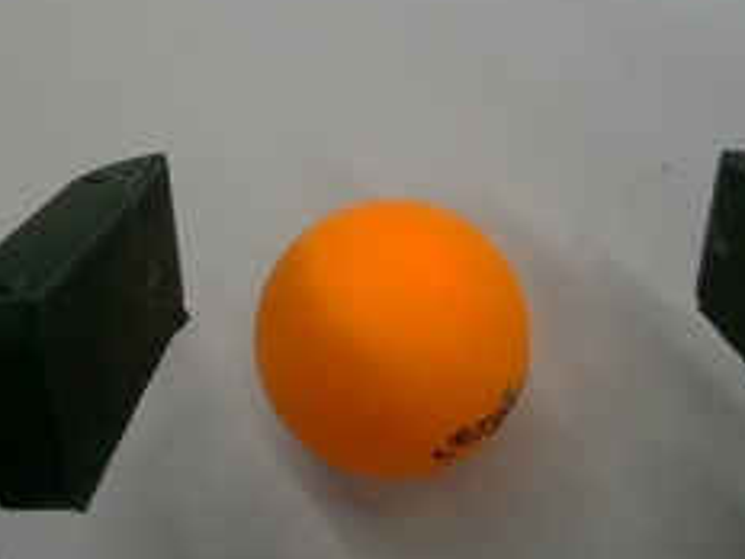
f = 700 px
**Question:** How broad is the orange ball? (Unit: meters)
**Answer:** 0.037

